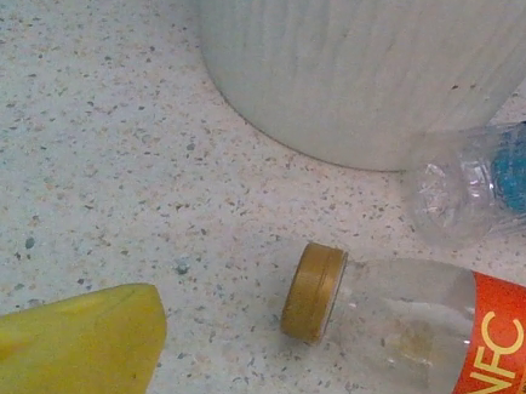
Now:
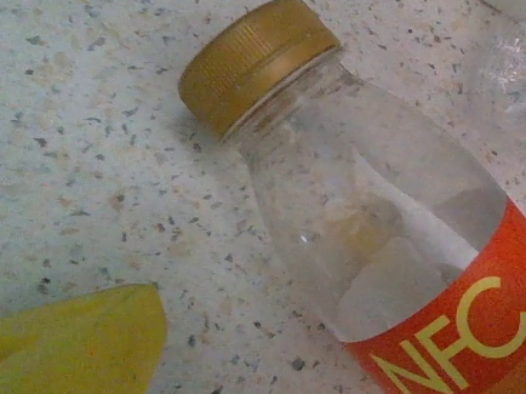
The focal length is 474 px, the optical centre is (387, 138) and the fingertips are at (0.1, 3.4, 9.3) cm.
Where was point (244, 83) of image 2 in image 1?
[317, 300]
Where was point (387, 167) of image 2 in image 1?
[403, 300]
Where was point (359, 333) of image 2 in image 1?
[448, 390]
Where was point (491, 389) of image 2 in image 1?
out of view
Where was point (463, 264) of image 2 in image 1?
[472, 319]
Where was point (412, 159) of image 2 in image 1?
[413, 285]
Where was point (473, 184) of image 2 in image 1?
[453, 277]
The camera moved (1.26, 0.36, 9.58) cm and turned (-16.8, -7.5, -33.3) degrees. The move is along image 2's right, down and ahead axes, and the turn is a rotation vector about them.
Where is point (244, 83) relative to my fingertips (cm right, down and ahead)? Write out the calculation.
In image 1: (317, 300)
Lens distortion: small
Corrected for the turn = (317, 300) rotated by (16.8, 7.5, 33.3) degrees = (344, 118)
Shift in x = 344 - 244 = 100 px
Pixels from centre = 344 - 387 = -43 px
Depth = (focal length * move right - pixels from centre * move ahead) / shift = (474 * 1.26 - (-43) * 9.58) / 100 = (597.24 - (-411.94)) / 100 = 1009.18 / 100 = 10.1 cm
Right of the camera = (x - centre x) * depth / focal length = (244 - 387) * 10.1 / 474 = -3.0 cm
Down from the camera = (y - centre y) * depth / focal length = (83 - 138) * 10.1 / 474 = -1.2 cm
From the fingertips = (right, down, depth) - fingertips = (-3.0, -1.2, 10.1) - (0.1, 3.4, 9.3) = (-3.1, -4.6, 0.8) cm
Would closing now pinch that exact spot? no
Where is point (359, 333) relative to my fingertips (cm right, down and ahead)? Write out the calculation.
In image 1: (448, 390)
Lens distortion: small
Corrected for the turn = (448, 390) rotated by (16.8, 7.5, 33.3) degrees = (401, 249)
Shift in y = 249 - 333 = -84 px
Pixels from centre = 249 - 138 = 111 px
Depth = (focal length * move down - pixels from centre * move ahead) / shift = (474 * 0.36 - 111 * 9.58) / (-84) = (170.64 - 1063.38) / (-84) = -892.74 / (-84) = 10.6 cm
Right of the camera = (x - centre x) * depth / focal length = (359 - 387) * 10.6 / 474 = -0.6 cm
Down from the camera = (y - centre y) * depth / focal length = (333 - 138) * 10.6 / 474 = 4.4 cm
From the fingertips = (right, down, depth) - fingertips = (-0.6, 4.4, 10.6) - (0.1, 3.4, 9.3) = (-0.7, 1.0, 1.3) cm
Would closing now pinch that exact spot? maybe
